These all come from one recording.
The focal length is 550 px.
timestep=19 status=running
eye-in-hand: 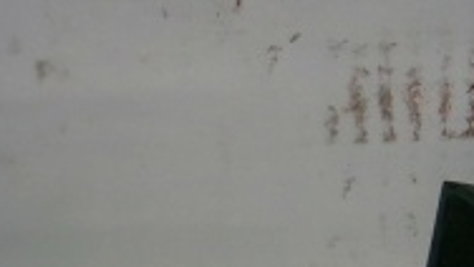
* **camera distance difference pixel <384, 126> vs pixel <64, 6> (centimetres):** 3.2
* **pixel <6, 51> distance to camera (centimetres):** 20.3
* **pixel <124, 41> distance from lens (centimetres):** 21.1
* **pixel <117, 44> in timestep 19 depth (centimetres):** 21.1
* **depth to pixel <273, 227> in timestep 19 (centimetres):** 23.5
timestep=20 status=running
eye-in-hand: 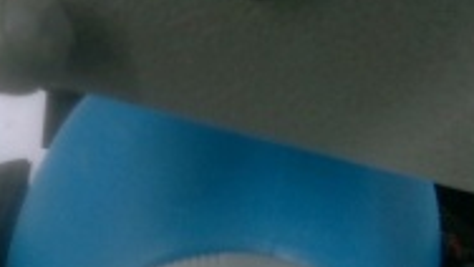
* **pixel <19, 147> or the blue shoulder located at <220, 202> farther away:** pixel <19, 147>
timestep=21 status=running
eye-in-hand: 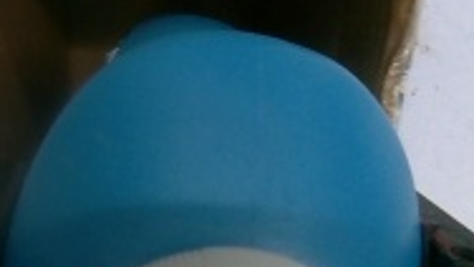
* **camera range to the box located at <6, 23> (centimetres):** 14.6
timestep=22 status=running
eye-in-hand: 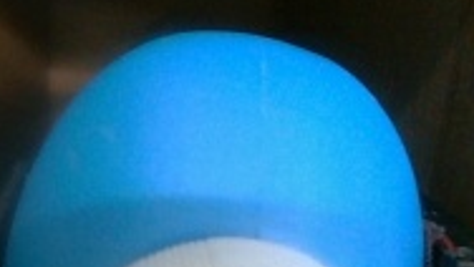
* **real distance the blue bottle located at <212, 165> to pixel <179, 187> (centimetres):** 0.5
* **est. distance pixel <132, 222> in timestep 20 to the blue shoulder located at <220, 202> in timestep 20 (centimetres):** 1.2
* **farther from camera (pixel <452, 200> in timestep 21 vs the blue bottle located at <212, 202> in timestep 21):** pixel <452, 200> in timestep 21
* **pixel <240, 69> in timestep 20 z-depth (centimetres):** 5.3
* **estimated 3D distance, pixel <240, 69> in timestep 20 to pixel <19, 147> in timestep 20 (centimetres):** 31.1
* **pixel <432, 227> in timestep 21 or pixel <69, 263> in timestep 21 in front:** pixel <69, 263> in timestep 21
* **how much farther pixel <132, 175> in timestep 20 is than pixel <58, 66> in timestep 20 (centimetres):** 2.5
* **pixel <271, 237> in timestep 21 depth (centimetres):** 7.0
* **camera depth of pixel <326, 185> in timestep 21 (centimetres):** 7.6
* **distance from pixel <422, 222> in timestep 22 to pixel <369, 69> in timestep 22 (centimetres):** 4.1
